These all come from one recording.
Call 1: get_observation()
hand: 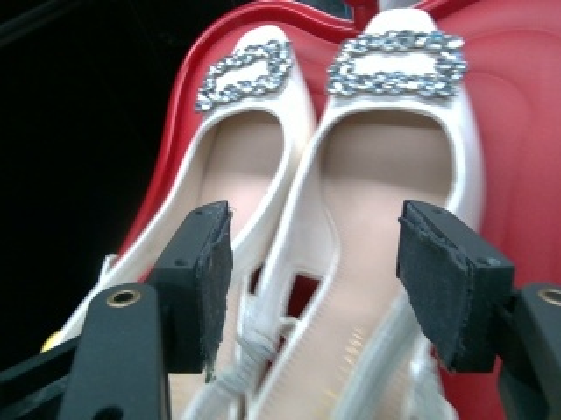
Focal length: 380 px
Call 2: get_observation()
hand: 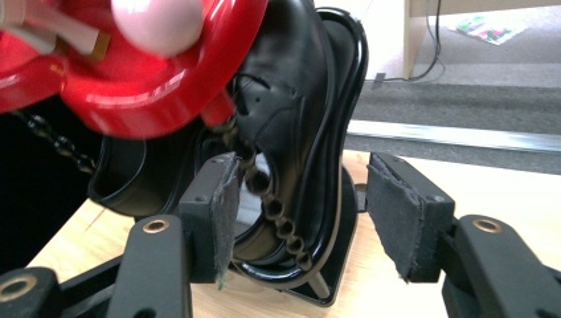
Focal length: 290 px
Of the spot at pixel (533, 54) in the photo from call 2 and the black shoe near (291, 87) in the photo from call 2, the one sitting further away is the spot at pixel (533, 54) in the photo from call 2.
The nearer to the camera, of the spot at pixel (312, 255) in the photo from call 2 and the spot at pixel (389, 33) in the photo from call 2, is the spot at pixel (312, 255) in the photo from call 2.
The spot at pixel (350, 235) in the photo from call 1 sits 184 mm from the camera.
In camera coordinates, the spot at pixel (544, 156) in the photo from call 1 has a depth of 170 mm.
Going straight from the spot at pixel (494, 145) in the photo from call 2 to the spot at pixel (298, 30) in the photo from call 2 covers 1264 mm.
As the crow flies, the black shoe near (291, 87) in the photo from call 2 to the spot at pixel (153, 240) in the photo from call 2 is 207 mm.
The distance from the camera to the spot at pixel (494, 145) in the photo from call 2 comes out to 1176 mm.
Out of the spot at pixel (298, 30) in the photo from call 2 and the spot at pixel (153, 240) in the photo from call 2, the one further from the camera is the spot at pixel (298, 30) in the photo from call 2.
